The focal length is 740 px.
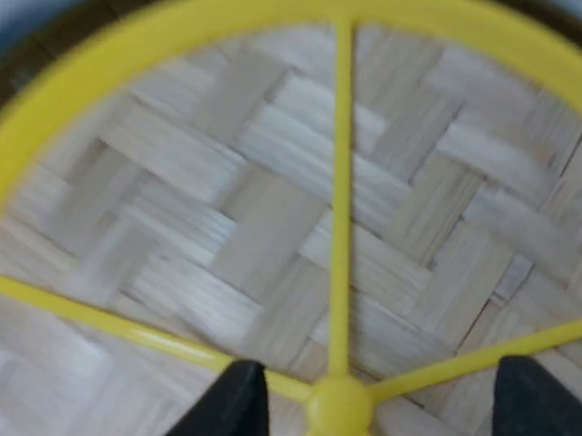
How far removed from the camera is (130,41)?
18.6 centimetres

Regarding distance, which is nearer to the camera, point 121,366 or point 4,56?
point 121,366

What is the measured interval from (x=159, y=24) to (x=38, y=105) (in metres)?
0.04

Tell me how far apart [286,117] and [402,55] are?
0.107ft

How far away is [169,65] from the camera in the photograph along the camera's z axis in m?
0.19

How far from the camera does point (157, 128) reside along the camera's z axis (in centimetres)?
18.1

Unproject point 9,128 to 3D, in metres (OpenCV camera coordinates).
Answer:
(-0.068, -0.022, 0.188)

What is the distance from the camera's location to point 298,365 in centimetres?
16.3

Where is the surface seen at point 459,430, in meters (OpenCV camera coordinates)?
(0.036, 0.045, 0.154)

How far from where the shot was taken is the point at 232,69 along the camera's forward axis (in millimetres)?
184

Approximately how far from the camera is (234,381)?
4.18 inches

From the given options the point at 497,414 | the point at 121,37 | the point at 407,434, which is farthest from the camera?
the point at 121,37

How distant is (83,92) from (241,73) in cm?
3.8

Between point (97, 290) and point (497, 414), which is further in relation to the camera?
point (97, 290)

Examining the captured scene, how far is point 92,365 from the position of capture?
0.551ft

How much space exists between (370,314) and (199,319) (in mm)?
38

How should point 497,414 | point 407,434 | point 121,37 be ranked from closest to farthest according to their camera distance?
point 497,414, point 407,434, point 121,37

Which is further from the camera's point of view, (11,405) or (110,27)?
(110,27)

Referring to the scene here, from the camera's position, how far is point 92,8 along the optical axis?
21.2 centimetres

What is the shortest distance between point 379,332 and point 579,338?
1.74 inches

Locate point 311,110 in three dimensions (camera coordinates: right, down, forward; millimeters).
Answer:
(5, -26, 178)

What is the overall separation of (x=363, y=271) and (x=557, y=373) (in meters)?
0.05

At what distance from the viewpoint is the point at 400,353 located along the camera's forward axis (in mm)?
161
